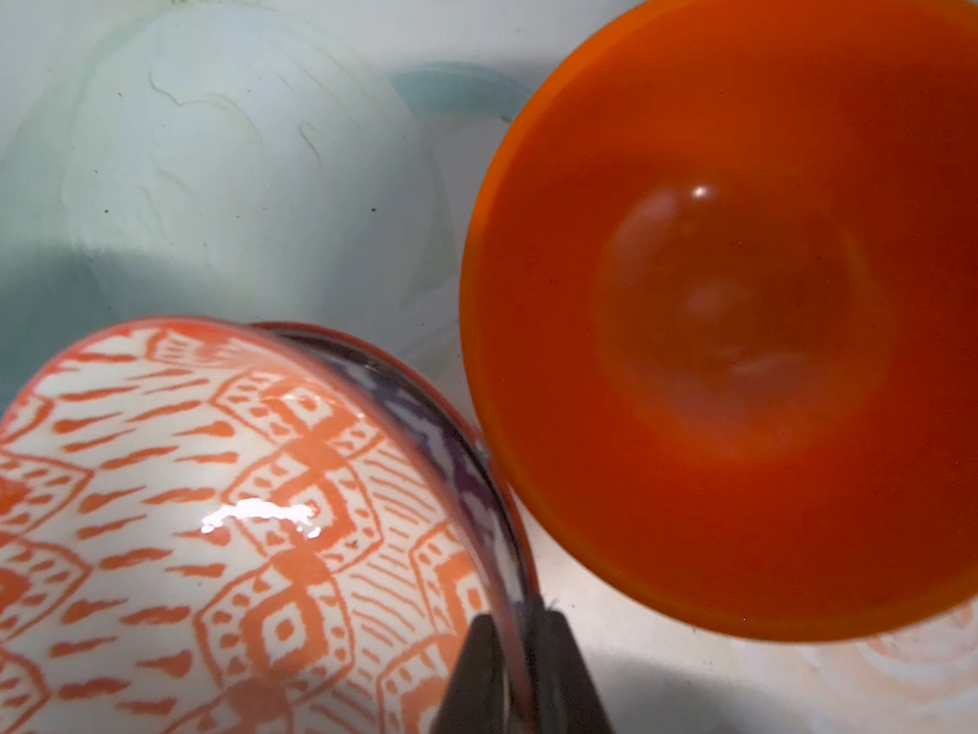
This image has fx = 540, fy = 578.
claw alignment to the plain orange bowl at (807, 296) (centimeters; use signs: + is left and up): -7.6, 3.4
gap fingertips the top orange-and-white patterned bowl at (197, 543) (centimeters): 8.6
